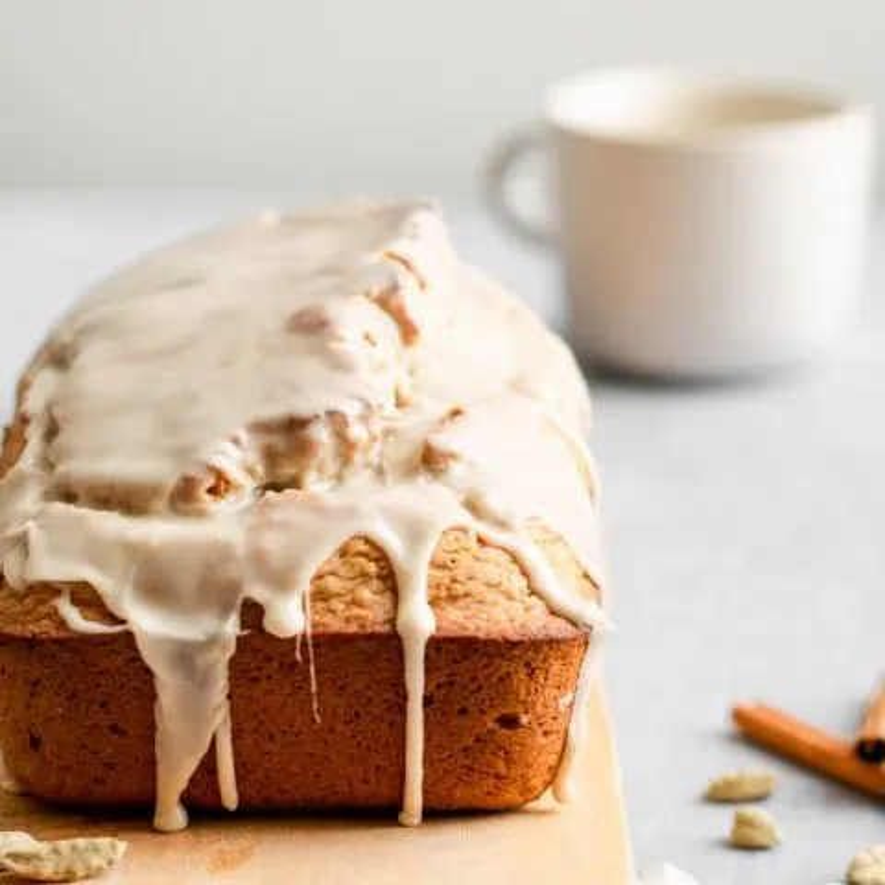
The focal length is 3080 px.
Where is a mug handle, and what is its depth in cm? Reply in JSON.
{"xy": [507, 179], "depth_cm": 92.9}
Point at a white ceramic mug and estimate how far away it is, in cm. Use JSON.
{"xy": [699, 218], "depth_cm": 85.9}
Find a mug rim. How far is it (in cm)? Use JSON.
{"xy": [699, 89], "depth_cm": 91.2}
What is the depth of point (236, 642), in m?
0.614
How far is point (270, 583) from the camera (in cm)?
61.1
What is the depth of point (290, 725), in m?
0.624
